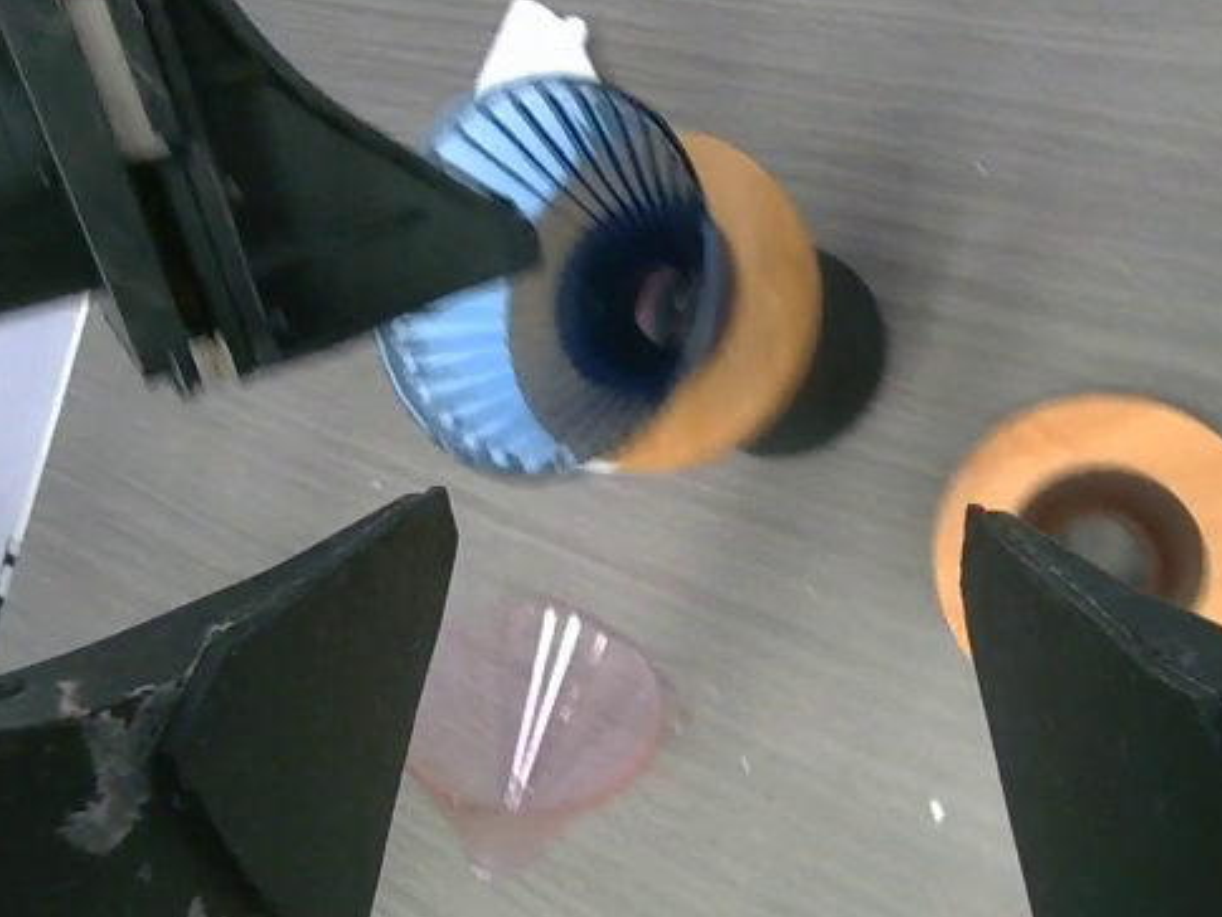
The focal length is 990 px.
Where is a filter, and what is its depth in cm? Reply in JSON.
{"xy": [532, 374], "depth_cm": 26.5}
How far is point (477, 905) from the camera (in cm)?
45.9
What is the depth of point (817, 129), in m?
0.425
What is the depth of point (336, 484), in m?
0.519
